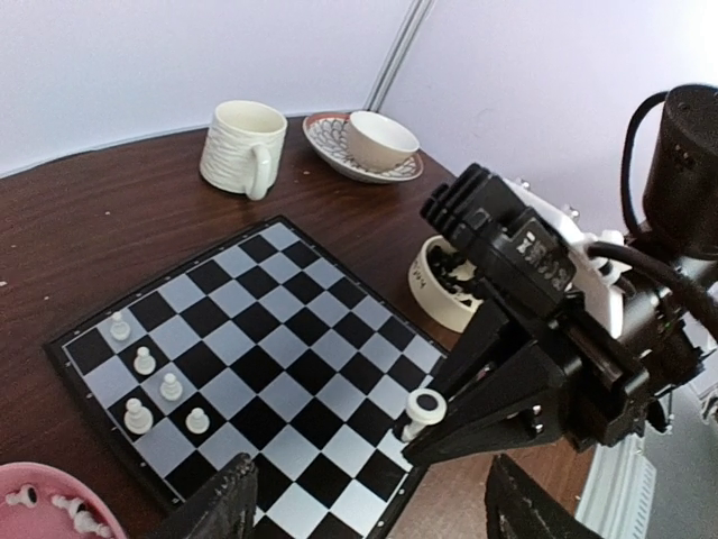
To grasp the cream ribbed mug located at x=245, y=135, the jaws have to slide left.
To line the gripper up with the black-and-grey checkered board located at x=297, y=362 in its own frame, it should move 2.4in to the left and 3.9in down.
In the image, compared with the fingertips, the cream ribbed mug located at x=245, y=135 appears higher.
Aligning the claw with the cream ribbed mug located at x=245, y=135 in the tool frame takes 5.6in to the left and 3.0in up.
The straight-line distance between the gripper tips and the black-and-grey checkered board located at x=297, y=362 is 8.5in.
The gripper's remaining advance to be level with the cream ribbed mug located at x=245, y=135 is 13.7in.
